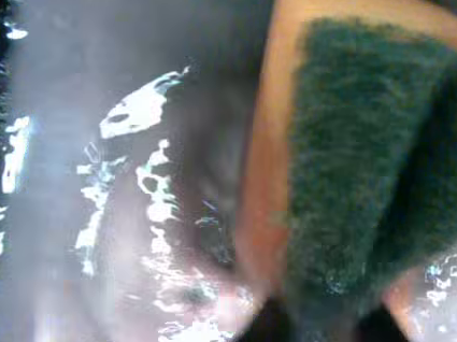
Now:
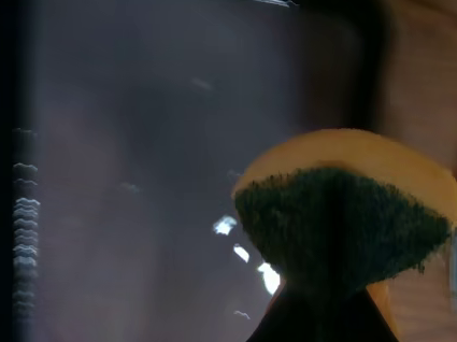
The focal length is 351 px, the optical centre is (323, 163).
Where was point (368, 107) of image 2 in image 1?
out of view
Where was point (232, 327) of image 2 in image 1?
out of view
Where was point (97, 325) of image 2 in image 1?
out of view
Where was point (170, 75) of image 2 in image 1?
out of view
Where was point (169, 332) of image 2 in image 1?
out of view
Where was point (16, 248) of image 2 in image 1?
out of view
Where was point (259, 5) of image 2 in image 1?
out of view
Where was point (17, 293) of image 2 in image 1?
out of view
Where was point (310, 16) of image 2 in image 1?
out of view
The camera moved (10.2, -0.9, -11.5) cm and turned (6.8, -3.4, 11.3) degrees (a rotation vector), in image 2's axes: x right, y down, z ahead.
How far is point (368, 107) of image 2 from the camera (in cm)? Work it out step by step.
Match in image 1: out of view, so can't triangulate
Depth by eye ≈ 19.5 cm
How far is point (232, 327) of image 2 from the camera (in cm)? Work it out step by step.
Match in image 1: out of view, so can't triangulate
Depth by eye ≈ 22.0 cm
